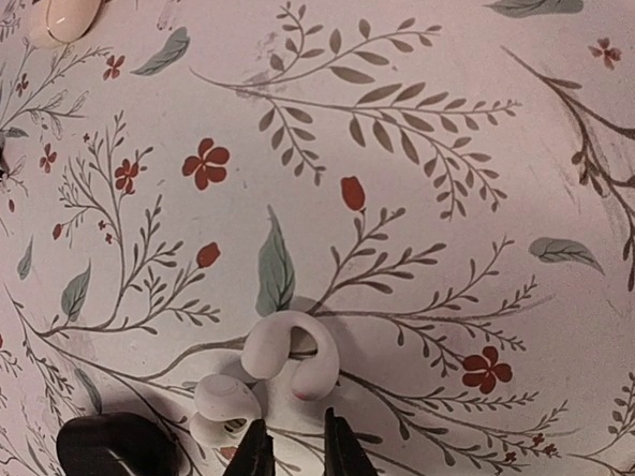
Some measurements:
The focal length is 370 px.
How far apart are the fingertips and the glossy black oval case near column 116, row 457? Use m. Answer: 0.070
